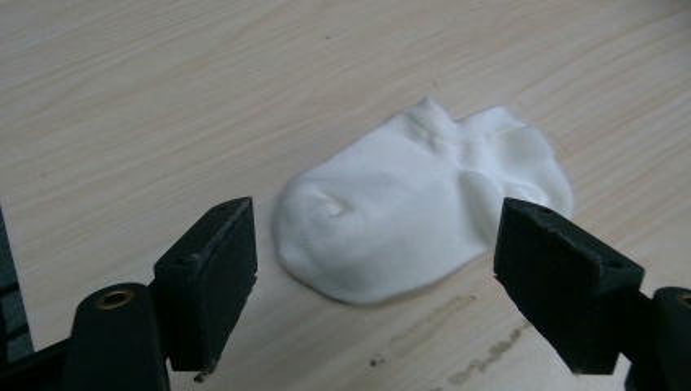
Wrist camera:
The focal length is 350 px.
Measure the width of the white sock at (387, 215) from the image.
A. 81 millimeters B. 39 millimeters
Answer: A
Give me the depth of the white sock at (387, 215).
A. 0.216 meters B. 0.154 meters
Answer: B
